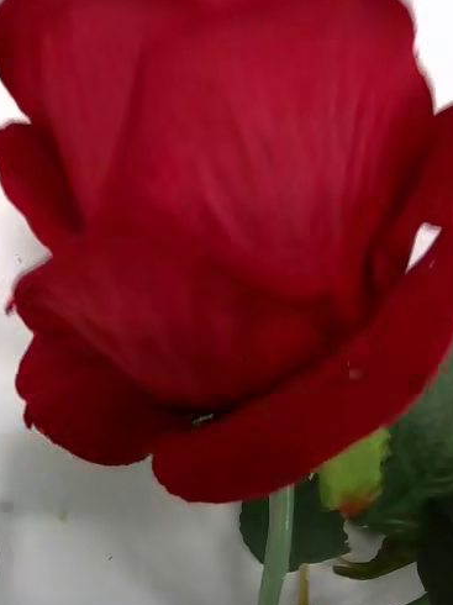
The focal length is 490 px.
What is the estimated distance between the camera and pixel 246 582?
138 millimetres

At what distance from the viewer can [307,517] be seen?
0.125m

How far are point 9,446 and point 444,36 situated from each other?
0.153 m

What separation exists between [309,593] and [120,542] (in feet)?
0.187

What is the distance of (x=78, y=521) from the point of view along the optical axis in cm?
12.4

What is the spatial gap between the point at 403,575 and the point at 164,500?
77 millimetres

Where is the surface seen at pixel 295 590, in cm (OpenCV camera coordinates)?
(1.9, 8.1, 14.1)

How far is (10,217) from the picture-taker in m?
0.109

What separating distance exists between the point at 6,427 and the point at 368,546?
0.342 ft

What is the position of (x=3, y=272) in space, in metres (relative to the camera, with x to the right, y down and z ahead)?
(-0.052, -0.007, 0.111)

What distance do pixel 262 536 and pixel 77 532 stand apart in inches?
1.88

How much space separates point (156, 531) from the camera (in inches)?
5.10

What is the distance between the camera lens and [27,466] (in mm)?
119

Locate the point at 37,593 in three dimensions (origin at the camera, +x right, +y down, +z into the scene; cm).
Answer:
(-4.8, 7.4, 12.5)

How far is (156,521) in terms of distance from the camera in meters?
0.129

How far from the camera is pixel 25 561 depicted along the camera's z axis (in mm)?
123

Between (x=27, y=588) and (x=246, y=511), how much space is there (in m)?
0.059

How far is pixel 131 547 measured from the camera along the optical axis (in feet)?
0.422
